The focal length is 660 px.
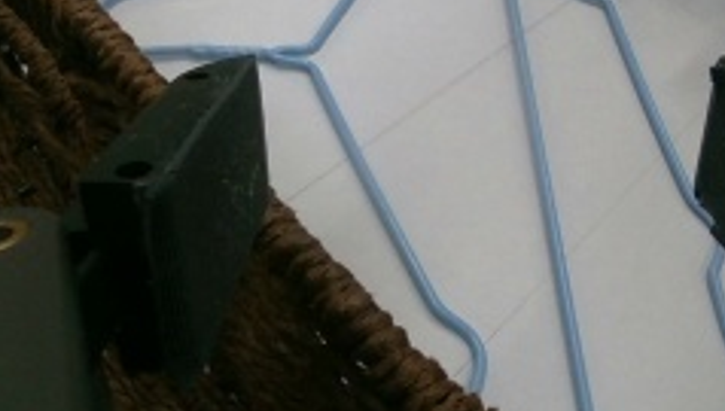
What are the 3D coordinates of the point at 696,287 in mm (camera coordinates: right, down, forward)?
(132, 33, 249)

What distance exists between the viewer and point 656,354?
0.766 feet

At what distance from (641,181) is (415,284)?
0.373 ft

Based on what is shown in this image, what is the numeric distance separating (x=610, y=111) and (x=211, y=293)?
25.4cm

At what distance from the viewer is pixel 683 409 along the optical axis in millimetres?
223

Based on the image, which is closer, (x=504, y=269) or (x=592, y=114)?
(x=504, y=269)

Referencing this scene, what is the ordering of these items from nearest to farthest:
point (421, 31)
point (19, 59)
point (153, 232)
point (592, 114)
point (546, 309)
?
point (153, 232)
point (19, 59)
point (546, 309)
point (592, 114)
point (421, 31)

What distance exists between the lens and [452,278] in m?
0.245

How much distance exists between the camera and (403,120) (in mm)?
285

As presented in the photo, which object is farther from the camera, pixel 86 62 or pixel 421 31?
pixel 421 31

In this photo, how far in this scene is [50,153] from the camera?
250mm

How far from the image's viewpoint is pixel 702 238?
10.31 inches

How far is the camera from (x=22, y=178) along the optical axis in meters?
0.255

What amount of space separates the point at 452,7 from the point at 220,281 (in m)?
0.268

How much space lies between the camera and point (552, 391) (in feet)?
0.738

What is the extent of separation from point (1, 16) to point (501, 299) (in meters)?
0.193

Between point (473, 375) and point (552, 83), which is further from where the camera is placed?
point (552, 83)

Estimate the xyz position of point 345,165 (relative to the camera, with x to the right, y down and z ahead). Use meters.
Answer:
(-0.006, -0.016, 0.270)

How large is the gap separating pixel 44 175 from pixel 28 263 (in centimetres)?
20.2

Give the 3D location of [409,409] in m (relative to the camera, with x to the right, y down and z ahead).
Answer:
(0.008, 0.032, 0.106)

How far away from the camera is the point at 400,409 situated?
0.109 m

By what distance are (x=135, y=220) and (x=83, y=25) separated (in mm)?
93

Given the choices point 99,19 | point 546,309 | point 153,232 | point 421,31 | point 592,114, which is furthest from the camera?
point 421,31
